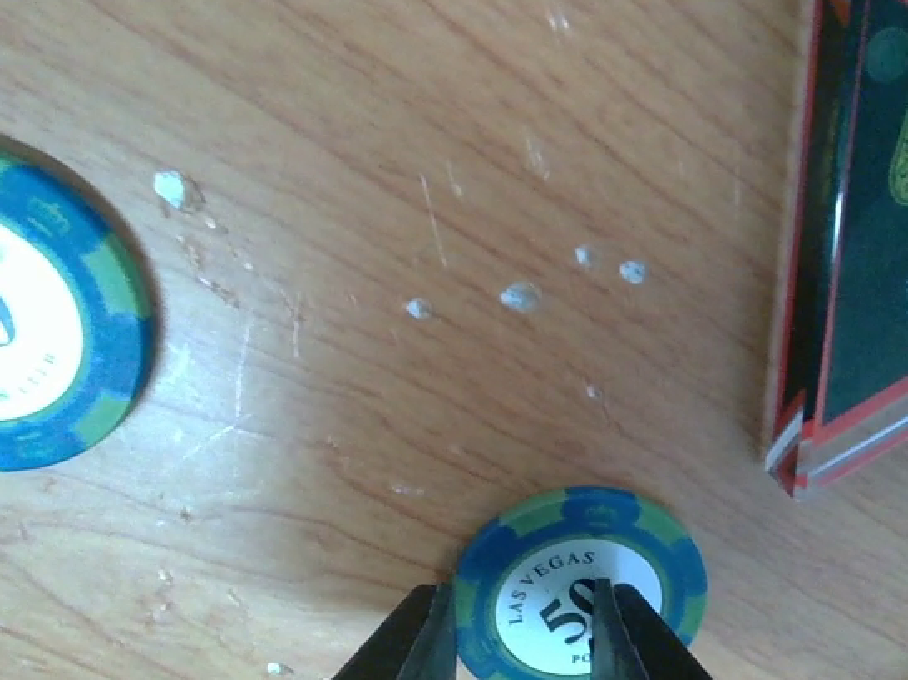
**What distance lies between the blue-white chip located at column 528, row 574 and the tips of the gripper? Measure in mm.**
6 millimetres

